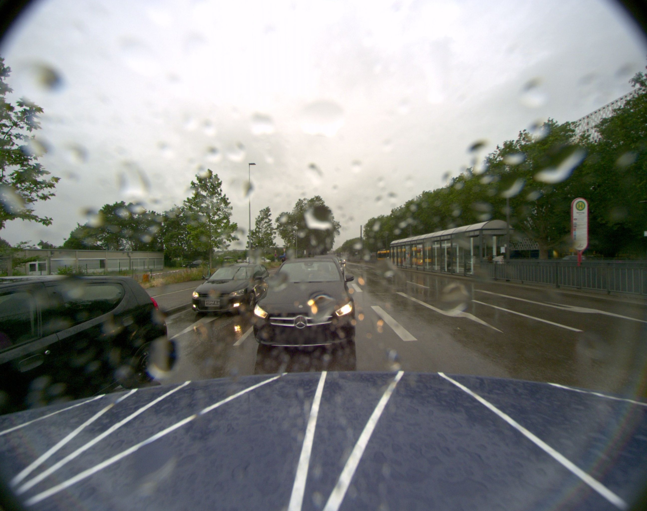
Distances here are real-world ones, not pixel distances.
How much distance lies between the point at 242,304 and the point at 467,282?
11.5 m

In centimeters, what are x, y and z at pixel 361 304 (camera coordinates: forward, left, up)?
(776, -124, -160)

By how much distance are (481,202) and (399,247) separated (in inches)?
834

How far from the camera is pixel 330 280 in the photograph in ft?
19.6

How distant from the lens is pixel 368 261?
140ft

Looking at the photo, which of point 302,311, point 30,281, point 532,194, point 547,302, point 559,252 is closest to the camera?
point 302,311

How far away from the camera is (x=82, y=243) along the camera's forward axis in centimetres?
5647

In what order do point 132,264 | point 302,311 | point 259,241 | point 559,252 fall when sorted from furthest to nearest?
point 559,252, point 132,264, point 259,241, point 302,311

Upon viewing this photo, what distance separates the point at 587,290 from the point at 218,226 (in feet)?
66.6

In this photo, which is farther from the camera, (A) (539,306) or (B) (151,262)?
(B) (151,262)

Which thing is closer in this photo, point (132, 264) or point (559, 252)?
point (132, 264)

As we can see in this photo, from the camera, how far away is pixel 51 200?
317 inches

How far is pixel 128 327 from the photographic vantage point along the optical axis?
2656 mm

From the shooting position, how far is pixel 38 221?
7978 mm

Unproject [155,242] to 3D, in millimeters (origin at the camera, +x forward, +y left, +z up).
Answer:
(56219, 41894, 3838)

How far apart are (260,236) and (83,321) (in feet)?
98.8

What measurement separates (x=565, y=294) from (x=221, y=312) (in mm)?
10941

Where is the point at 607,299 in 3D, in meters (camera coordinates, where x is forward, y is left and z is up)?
(6.64, -8.27, -1.22)

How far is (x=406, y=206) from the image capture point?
6530 cm

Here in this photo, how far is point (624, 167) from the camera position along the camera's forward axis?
19837 mm

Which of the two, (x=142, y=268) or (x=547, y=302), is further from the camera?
(x=142, y=268)

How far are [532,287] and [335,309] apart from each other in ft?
32.9

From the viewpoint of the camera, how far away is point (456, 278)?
44.0 feet
